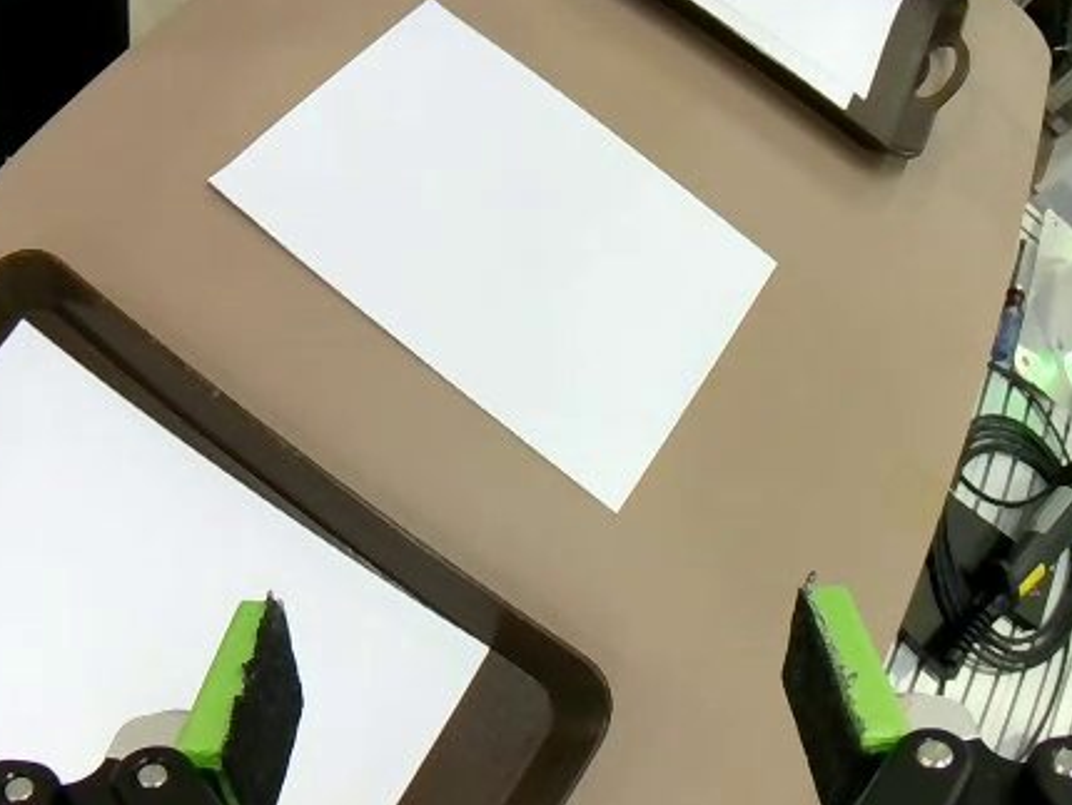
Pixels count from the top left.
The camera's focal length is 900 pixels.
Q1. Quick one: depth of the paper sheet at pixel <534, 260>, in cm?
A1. Close to 52.9 cm.

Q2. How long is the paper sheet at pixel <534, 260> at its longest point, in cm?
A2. Maybe 29.3 cm.

